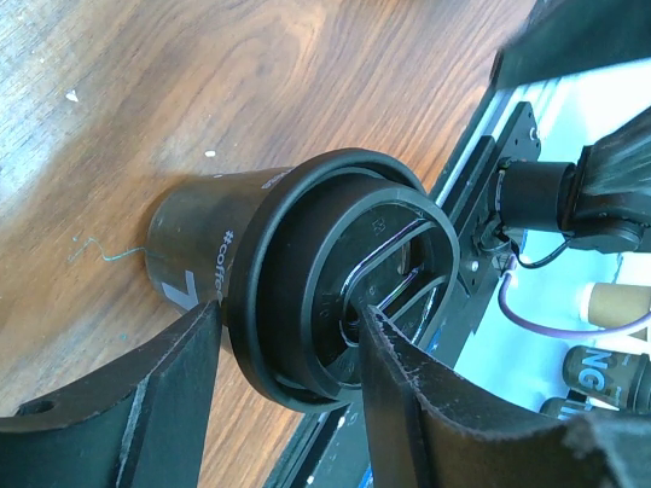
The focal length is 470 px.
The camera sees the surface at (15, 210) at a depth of 16.5 cm.
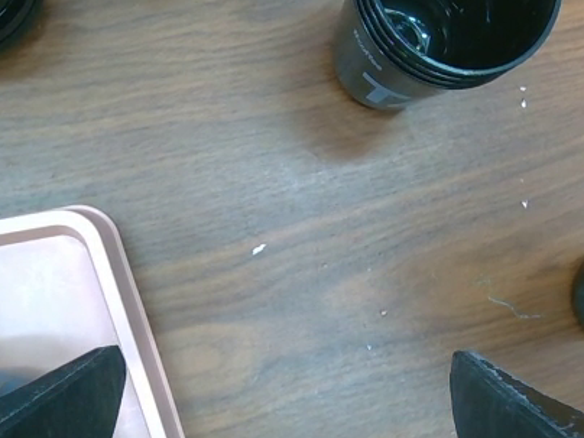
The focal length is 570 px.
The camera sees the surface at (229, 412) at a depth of 31.8 cm.
